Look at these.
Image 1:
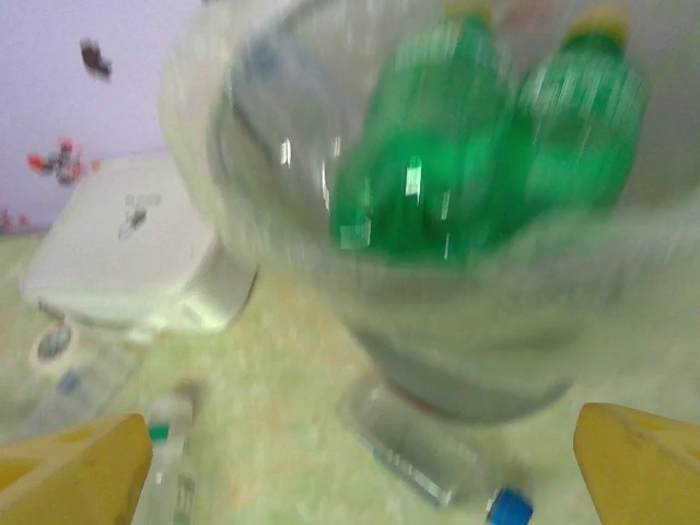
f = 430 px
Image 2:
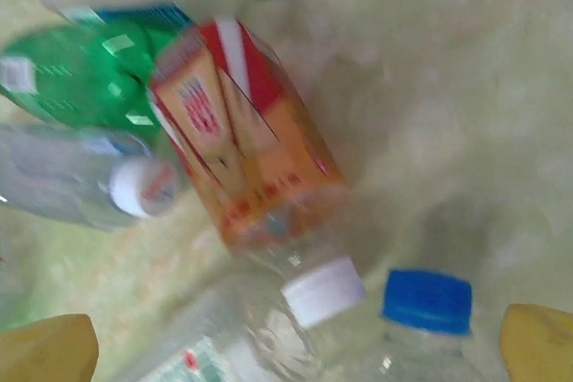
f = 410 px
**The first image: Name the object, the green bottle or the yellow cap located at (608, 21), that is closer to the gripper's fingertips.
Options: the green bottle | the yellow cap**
the green bottle

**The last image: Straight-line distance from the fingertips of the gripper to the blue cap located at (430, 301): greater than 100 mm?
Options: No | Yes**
No

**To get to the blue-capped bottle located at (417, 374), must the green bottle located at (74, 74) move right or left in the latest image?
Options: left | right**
right

